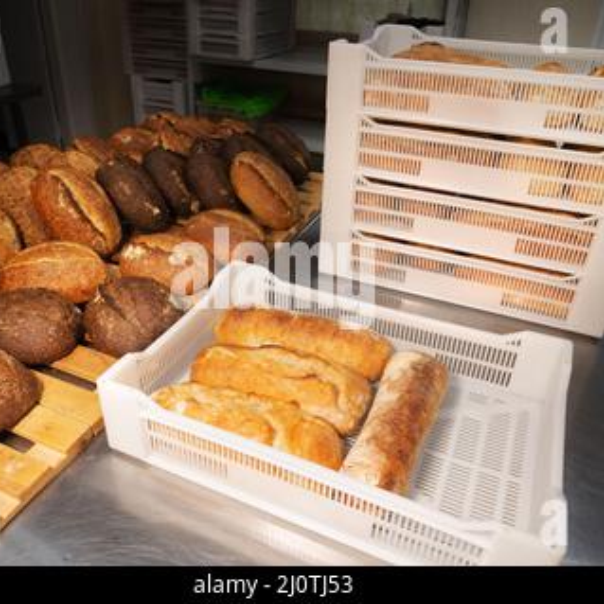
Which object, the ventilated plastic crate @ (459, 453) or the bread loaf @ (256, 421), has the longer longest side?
the ventilated plastic crate
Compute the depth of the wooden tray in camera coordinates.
~86.6 centimetres
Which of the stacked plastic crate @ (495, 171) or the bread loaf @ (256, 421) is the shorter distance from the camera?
the bread loaf
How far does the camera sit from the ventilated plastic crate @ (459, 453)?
~89.7 centimetres
